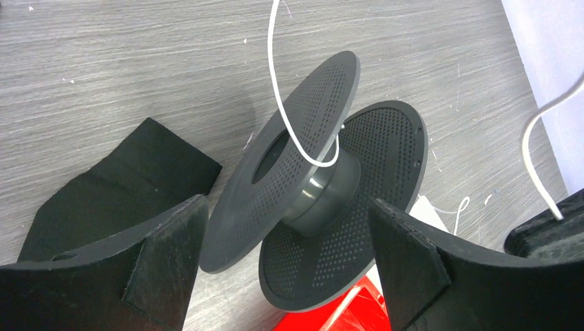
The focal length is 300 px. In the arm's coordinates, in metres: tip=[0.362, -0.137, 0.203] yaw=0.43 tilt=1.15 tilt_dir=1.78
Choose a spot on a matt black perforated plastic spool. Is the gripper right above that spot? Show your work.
Matt black perforated plastic spool: pixel (310, 267)
Going straight down, the gripper lands at: (272, 206)
Gap right in the image ≈ 0.049 m
Gap up in the image ≈ -0.039 m
Image right, in the arm's axes = (cos(yaw), sin(yaw)) = (cos(0.43), sin(0.43)) = (0.909, 0.417)
Image up, in the arm's axes = (-sin(yaw), cos(yaw)) = (-0.417, 0.909)
Move = gap right × image right + gap up × image up = 0.049 × (0.909, 0.417) + (-0.039) × (-0.417, 0.909) = (0.061, -0.015) m
New position = tip + move = (0.362, -0.137) + (0.061, -0.015) = (0.423, -0.152) m
Length of the move = √(0.061² + (-0.015)²) = 0.063 m
Lined up (within 0.02 m)? 0.063 ≥ 0.02, so no
